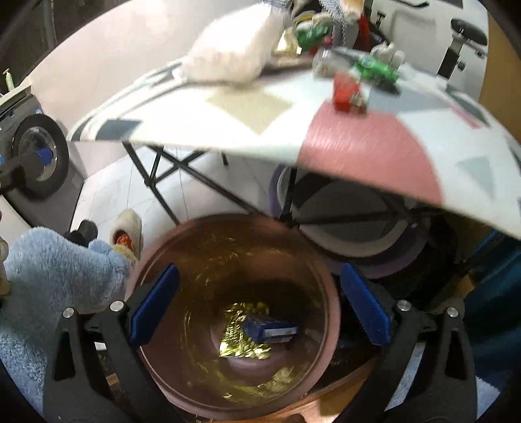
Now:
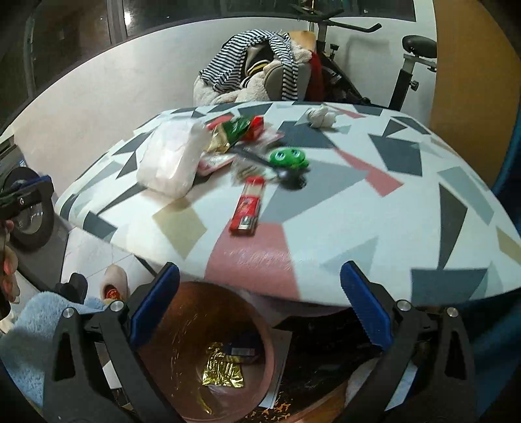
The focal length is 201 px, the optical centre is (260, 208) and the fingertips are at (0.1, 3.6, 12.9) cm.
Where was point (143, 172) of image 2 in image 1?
[194, 59]
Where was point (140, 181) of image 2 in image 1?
[186, 74]
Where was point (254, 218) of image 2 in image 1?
[364, 99]
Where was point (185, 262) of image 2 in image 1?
[262, 138]
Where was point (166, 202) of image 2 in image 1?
[224, 90]
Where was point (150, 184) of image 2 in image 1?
[201, 74]
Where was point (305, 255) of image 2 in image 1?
[438, 148]
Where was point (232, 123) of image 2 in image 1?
[305, 30]
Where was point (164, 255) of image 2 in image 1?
[225, 134]
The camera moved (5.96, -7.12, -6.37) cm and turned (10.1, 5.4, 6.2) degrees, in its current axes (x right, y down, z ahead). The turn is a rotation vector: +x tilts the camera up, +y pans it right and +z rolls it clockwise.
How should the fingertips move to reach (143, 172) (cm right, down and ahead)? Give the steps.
Same point in image 1: (194, 59)
Lens distortion: too large to triangulate
Estimated depth ≈ 23.7 cm
Right of the camera ≈ -15.9 cm
Down from the camera ≈ -4.8 cm
Offset = (right, down, depth) − fingertips = (-15.9, -4.8, 23.7) − (0.1, 3.6, 12.9) = (-16.0, -8.4, 10.8) cm
Between the fingers? no
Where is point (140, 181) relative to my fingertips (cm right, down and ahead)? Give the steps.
Same point in image 1: (186, 74)
Lens distortion: too large to triangulate
Estimated depth ≈ 25.2 cm
Right of the camera ≈ -17.5 cm
Down from the camera ≈ -3.9 cm
Offset = (right, down, depth) − fingertips = (-17.5, -3.9, 25.2) − (0.1, 3.6, 12.9) = (-17.6, -7.5, 12.3) cm
Between the fingers? no
